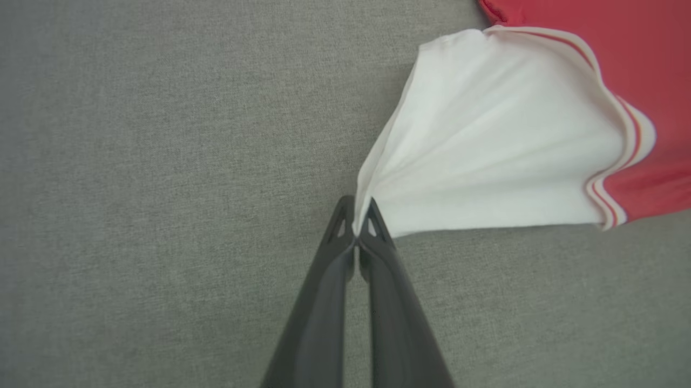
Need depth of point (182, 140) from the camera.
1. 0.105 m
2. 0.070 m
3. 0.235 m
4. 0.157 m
4.
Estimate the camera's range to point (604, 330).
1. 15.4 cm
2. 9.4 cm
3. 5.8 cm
1.
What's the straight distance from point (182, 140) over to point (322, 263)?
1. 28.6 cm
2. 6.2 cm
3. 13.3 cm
3.
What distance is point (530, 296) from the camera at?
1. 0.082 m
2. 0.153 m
2.
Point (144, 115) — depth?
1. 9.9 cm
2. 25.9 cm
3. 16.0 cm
3.
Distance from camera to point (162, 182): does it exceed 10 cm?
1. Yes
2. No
1.
